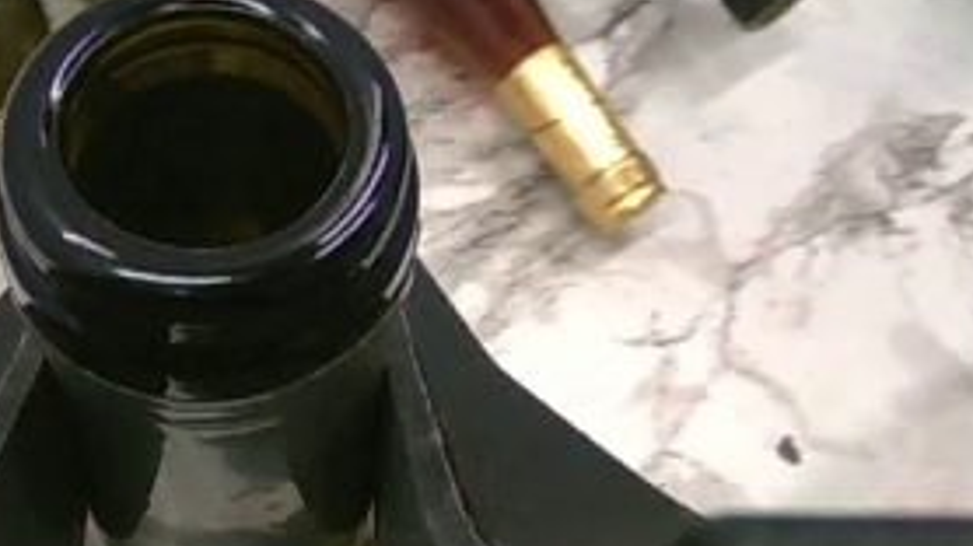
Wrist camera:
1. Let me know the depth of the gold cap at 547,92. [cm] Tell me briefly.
The range from the camera to the gold cap at 547,92 is 46.8 centimeters.
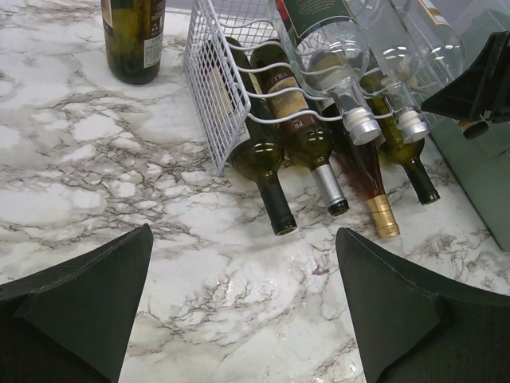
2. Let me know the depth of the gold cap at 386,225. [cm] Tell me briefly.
The range from the camera to the gold cap at 386,225 is 45.6 centimeters.
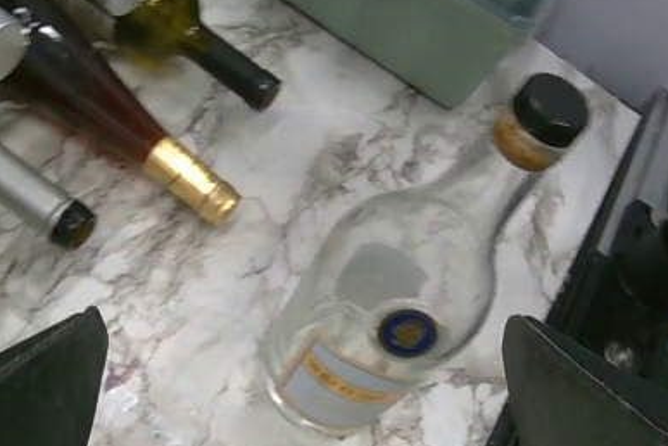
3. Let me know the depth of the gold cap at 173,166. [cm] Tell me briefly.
The range from the camera to the gold cap at 173,166 is 44.0 centimeters.
